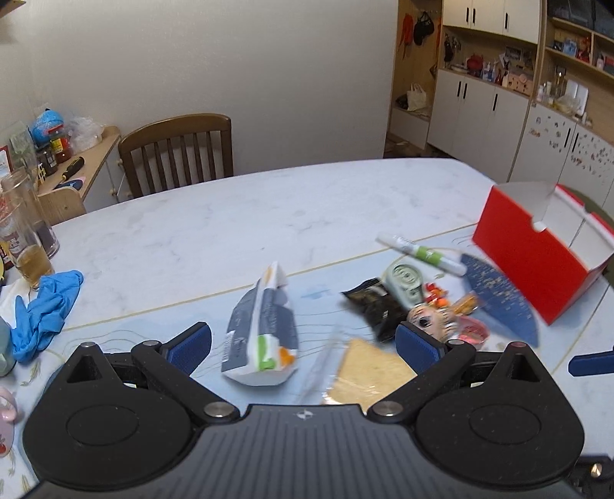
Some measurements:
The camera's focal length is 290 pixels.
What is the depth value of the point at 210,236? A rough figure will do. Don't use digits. forty-three centimetres
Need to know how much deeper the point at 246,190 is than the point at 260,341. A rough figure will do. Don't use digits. thirty-one centimetres
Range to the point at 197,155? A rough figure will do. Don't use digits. one hundred five centimetres
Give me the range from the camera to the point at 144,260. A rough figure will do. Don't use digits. thirty-eight centimetres
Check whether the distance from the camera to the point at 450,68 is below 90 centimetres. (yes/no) no
